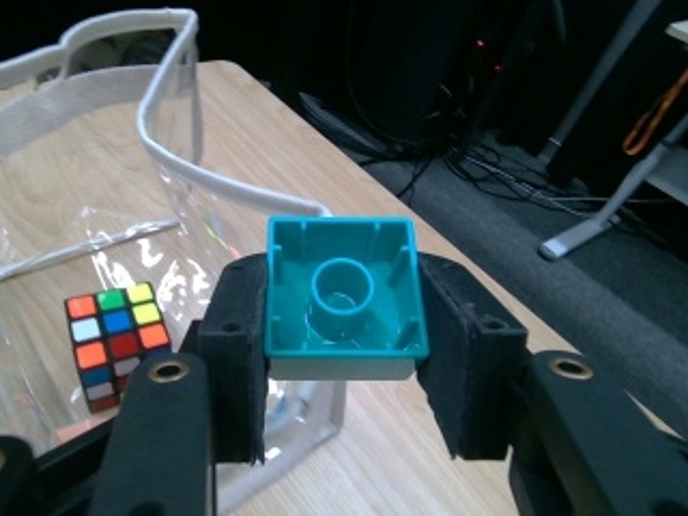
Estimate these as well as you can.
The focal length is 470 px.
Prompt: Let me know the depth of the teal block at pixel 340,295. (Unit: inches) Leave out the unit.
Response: 4.1

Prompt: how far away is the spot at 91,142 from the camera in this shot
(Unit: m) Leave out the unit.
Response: 0.482

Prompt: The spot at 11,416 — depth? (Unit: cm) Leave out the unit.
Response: 27.7

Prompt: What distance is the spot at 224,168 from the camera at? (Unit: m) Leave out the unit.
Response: 0.509

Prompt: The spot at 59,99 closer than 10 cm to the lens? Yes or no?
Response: no

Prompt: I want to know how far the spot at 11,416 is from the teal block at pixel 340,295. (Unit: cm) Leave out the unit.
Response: 28.7

